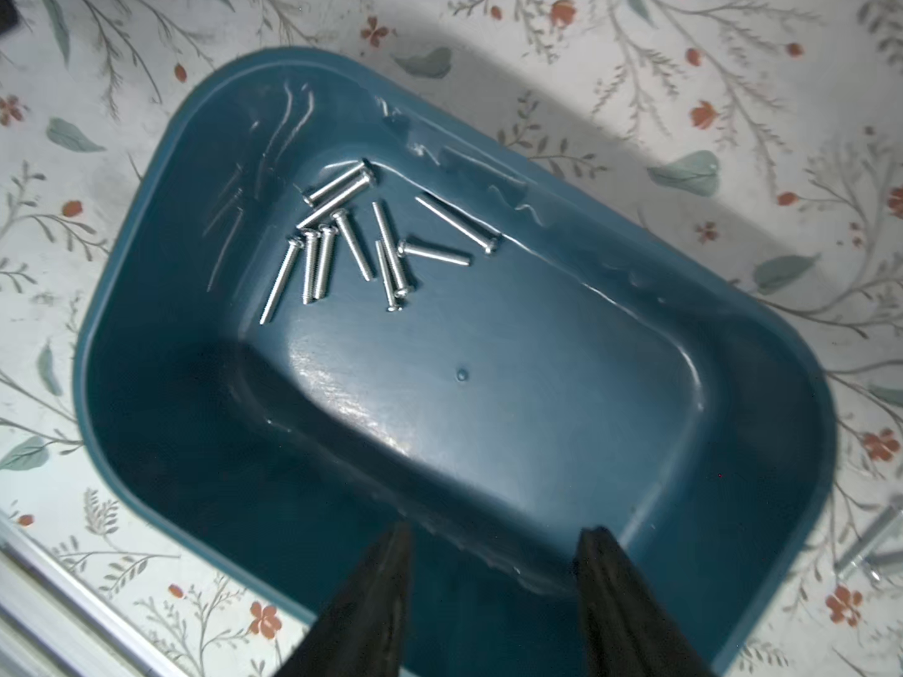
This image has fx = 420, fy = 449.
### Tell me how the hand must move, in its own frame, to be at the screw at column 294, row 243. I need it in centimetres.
left by 9.8 / up by 2.6 / forward by 12.5

